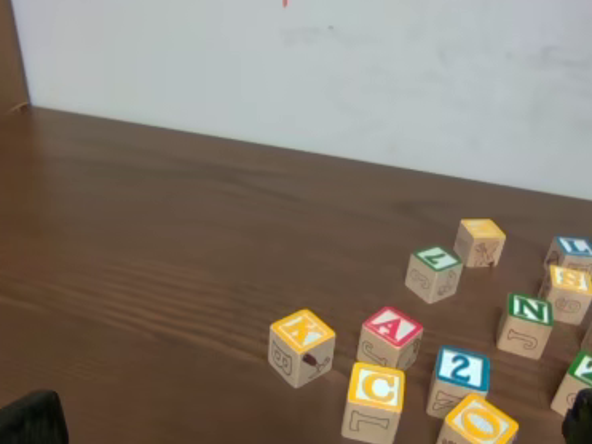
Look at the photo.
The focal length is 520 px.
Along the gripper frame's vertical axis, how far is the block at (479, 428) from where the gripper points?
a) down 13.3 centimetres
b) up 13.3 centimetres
a)
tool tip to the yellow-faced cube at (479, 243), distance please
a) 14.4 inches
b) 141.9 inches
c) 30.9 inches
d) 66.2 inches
a)
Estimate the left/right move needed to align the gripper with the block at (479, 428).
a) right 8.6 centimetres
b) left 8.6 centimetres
a)
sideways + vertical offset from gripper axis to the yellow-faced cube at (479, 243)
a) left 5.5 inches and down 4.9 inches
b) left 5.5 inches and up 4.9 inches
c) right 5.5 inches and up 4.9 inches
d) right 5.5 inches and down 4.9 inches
d)
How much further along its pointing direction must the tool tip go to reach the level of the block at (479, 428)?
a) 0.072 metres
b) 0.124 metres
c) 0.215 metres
b)
